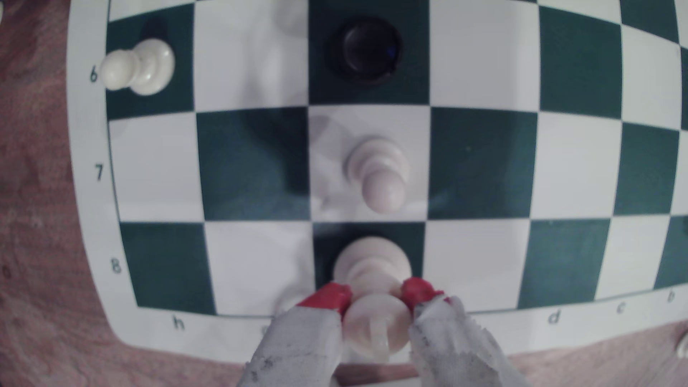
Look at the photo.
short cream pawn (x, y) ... (380, 175)
